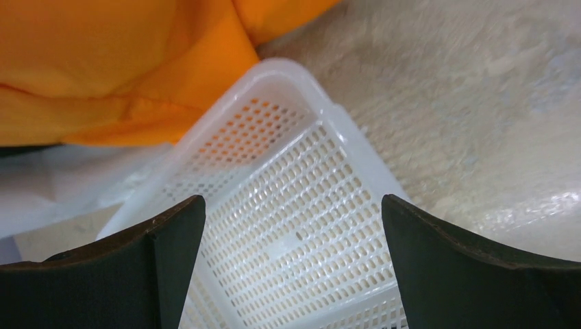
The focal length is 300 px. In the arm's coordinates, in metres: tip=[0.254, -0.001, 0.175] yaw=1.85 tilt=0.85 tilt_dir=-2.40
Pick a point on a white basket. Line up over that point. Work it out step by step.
White basket: pixel (281, 164)
Spot straight below the gripper: (371, 161)
Gap right in the picture ≈ -0.102 m
Gap up in the picture ≈ -0.009 m
Picture right, in the arm's axes = (cos(yaw), sin(yaw)) = (cos(1.85), sin(1.85)) = (-0.276, 0.961)
Picture up, in the arm's axes = (-sin(yaw), cos(yaw)) = (-0.961, -0.276)
Move = gap right × picture right + gap up × picture up = -0.102 × (-0.276, 0.961) + (-0.009) × (-0.961, -0.276) = (0.037, -0.096) m
Target = tip + move = (0.254, -0.001) + (0.037, -0.096) = (0.291, -0.097) m
Distance to move = √(0.037² + (-0.096)²) = 0.103 m
Already lined up (within 0.02 m)? 0.103 ≥ 0.02, so no
